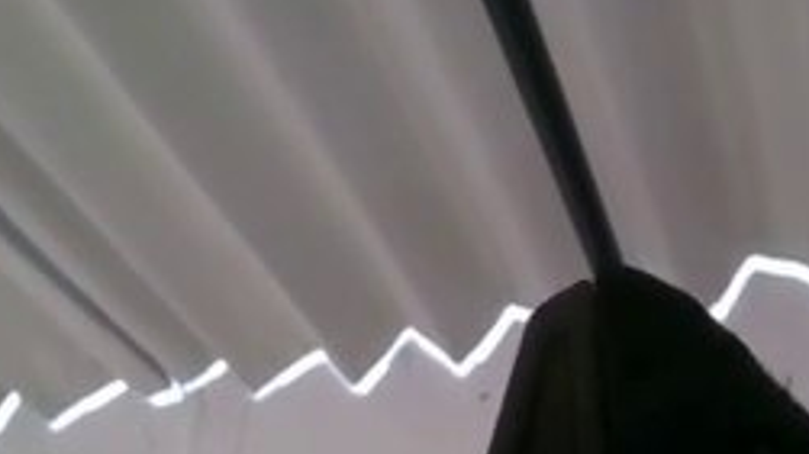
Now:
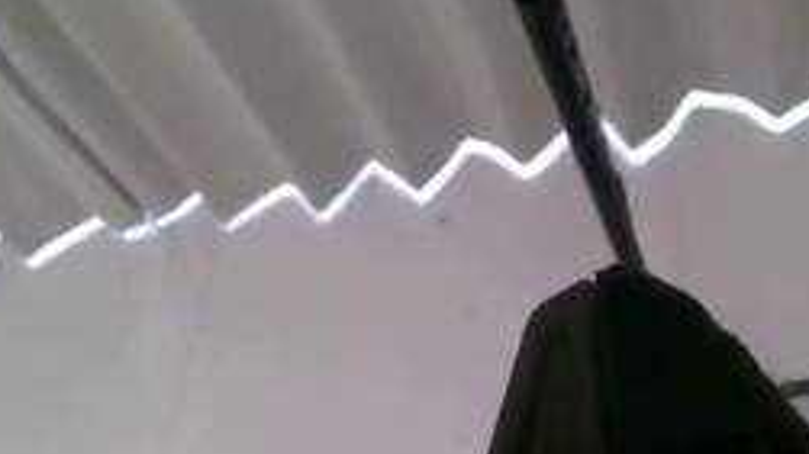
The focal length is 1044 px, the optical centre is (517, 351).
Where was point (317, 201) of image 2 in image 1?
[350, 371]
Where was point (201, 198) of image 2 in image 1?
[226, 365]
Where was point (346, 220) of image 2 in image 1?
[382, 393]
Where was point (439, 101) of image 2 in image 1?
[477, 265]
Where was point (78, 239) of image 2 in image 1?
[103, 403]
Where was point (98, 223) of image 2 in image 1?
[122, 387]
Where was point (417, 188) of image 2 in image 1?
[457, 359]
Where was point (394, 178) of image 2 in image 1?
[432, 348]
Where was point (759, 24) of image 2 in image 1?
out of view
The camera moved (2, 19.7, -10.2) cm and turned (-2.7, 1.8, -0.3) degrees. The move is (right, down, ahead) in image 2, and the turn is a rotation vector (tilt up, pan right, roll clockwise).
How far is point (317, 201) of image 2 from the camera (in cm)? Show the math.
Match in image 1: (350, 371)
Lens distortion: small
Corrected for the turn = (350, 371) rotated by (2.7, -1.8, 0.3) degrees = (316, 321)
Parallax in y = 321 - 201 = 120 px
Pixels from centre = 321 - 351 = -30 px
Depth = (focal length * move down - pixels from centre * move ahead) / parallax = (1044 * 19.7 - (-30) * (-10.2)) / 120 = (20566.8 - 306) / 120 = 20260.8 / 120 = 168.8 cm
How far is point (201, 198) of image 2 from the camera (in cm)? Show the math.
Match in image 1: (226, 365)
Lens distortion: small
Corrected for the turn = (226, 365) rotated by (2.7, -1.8, 0.3) degrees = (190, 314)
Parallax in y = 314 - 198 = 116 px
Pixels from centre = 314 - 351 = -37 px
Depth = (focal length * move down - pixels from centre * move ahead) / parallax = (1044 * 19.7 - (-37) * (-10.2)) / 116 = (20566.8 - 377.4) / 116 = 20189.4 / 116 = 174.0 cm
